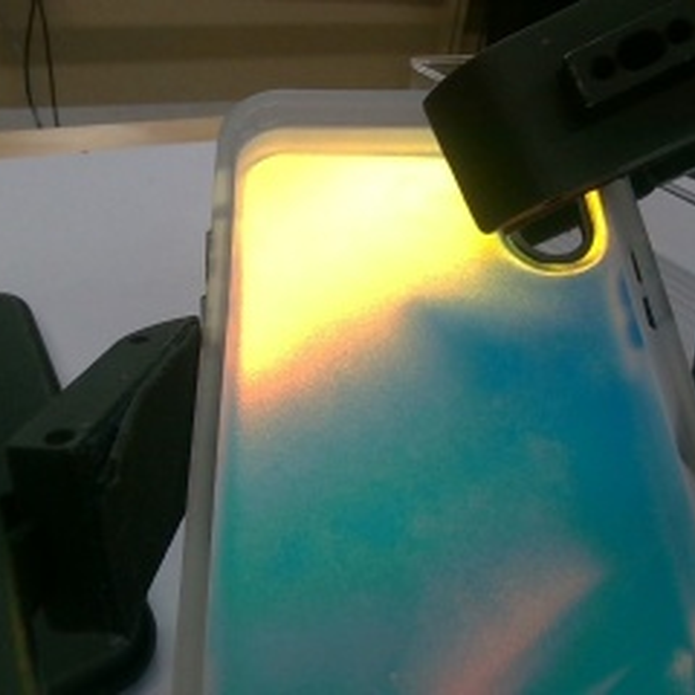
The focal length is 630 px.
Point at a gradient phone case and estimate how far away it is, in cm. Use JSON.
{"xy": [461, 531], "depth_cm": 7.6}
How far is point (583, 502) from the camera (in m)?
0.08
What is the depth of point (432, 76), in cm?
35.5
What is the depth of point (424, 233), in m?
0.10
